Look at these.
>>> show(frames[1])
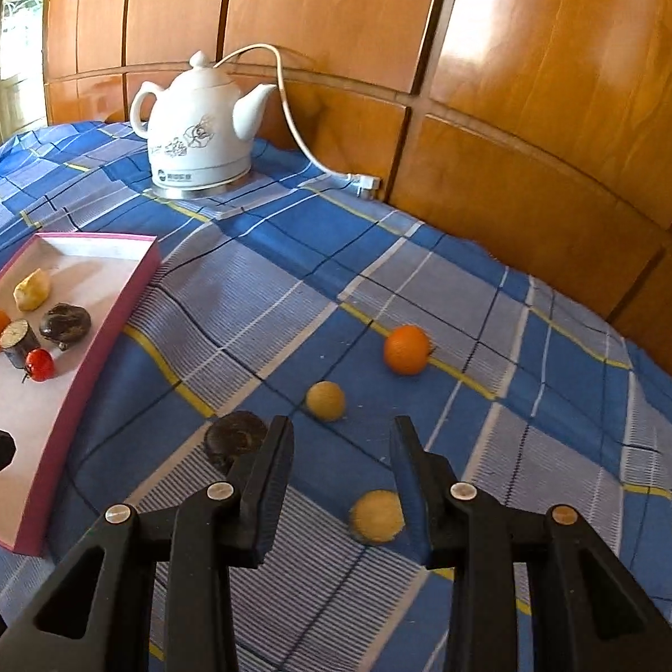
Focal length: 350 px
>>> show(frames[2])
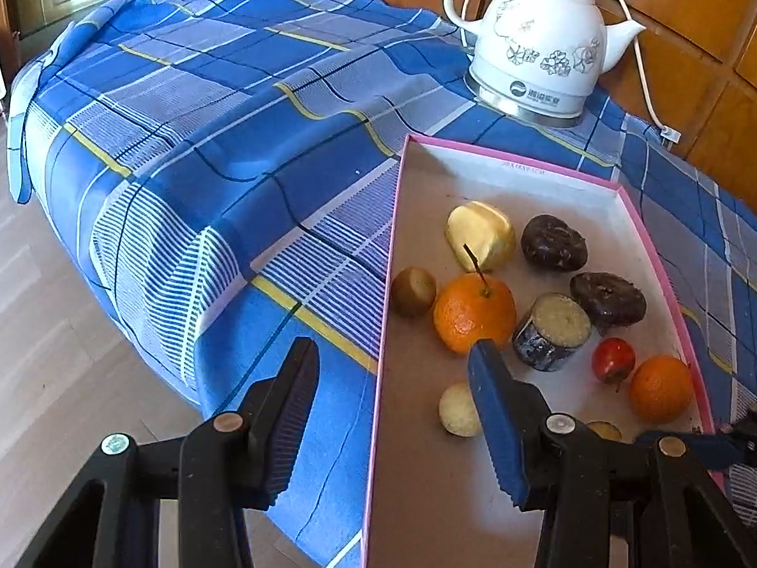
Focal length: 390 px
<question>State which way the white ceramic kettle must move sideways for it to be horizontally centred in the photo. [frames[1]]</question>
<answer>right</answer>
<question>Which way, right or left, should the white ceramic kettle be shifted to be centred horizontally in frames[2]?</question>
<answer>left</answer>
